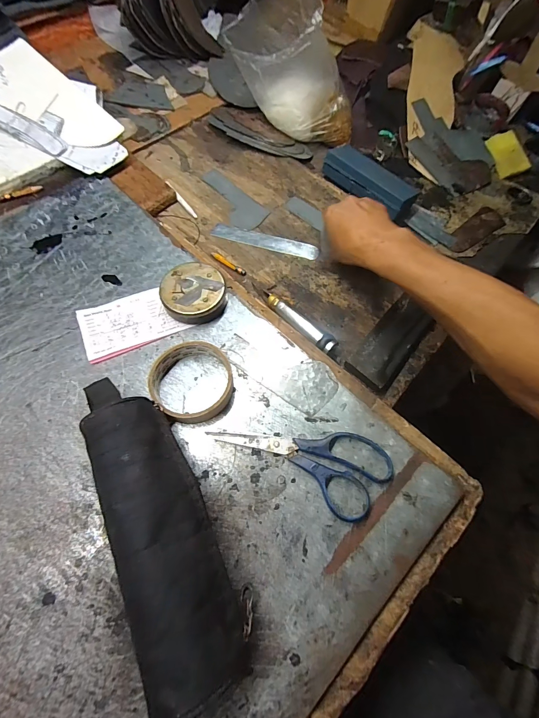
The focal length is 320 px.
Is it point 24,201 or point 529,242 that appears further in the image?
point 529,242

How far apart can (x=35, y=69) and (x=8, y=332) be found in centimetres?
40.8

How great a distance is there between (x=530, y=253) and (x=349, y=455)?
690mm

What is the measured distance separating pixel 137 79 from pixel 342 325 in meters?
0.619

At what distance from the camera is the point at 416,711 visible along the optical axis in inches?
14.03

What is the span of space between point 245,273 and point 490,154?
1.750 ft

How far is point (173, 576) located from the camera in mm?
219

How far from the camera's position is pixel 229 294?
1.313ft

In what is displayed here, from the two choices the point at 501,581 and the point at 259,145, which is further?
the point at 501,581

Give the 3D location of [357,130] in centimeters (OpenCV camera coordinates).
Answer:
(17.5, -45.7, 64.2)

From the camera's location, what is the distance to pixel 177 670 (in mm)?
199

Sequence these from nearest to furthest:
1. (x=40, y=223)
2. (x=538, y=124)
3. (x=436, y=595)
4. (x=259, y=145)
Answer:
(x=40, y=223) → (x=259, y=145) → (x=538, y=124) → (x=436, y=595)

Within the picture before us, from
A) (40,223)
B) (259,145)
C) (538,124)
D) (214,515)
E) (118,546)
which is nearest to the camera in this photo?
(118,546)

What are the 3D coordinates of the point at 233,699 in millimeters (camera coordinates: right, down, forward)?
(-28, 257, 243)

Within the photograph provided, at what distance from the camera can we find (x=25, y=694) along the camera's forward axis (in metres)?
0.240

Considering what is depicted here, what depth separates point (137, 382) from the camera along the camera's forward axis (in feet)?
1.148

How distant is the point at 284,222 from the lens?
0.494 metres

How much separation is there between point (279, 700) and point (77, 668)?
0.157 m

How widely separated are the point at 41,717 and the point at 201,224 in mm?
532

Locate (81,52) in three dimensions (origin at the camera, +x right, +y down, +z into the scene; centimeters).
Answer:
(-36.6, -59.6, 62.7)

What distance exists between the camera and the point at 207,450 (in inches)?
12.60

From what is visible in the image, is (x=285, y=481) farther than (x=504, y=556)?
No

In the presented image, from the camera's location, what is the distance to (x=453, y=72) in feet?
2.071
